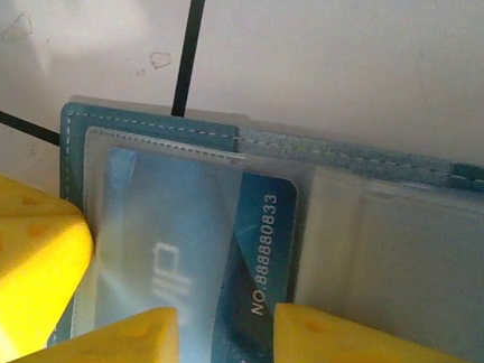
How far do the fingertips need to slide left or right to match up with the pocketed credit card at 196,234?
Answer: The left/right gap between the gripper fingers and the pocketed credit card at 196,234 measures 0.6 centimeters to the left.
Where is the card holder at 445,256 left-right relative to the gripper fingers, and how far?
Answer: I need to move sideways to line up with the card holder at 445,256, and the move is 4.0 centimeters to the right.
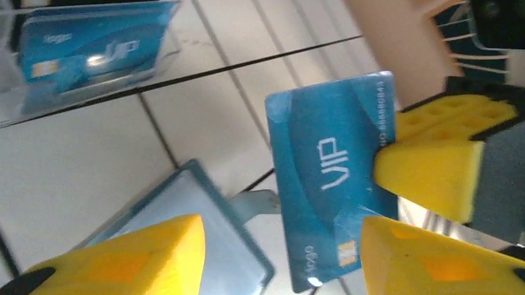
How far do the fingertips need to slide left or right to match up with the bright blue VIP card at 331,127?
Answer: The left/right gap between the gripper fingers and the bright blue VIP card at 331,127 measures 1.9 centimeters to the right.
